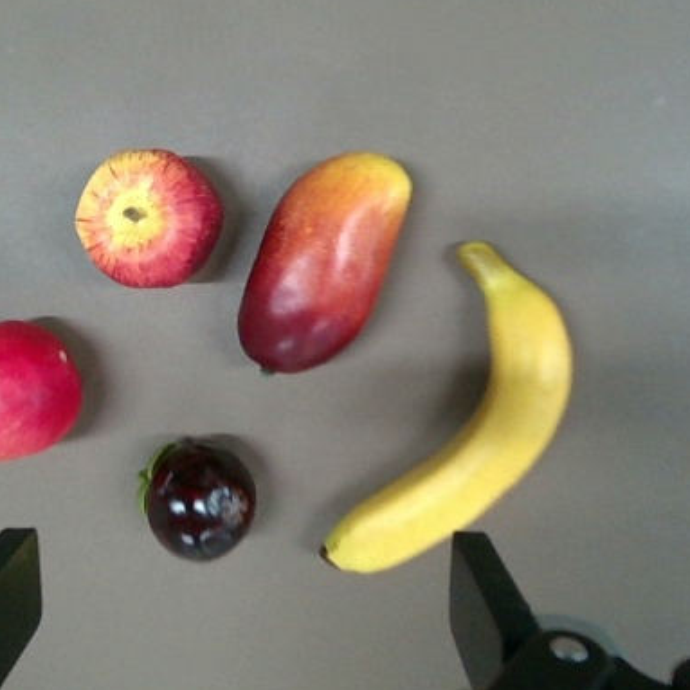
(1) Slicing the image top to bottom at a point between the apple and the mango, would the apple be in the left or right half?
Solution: left
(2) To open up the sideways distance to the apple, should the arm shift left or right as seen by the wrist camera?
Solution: right
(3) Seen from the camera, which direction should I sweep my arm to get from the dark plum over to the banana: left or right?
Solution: right
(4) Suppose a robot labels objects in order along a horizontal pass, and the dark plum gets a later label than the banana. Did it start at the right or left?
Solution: right
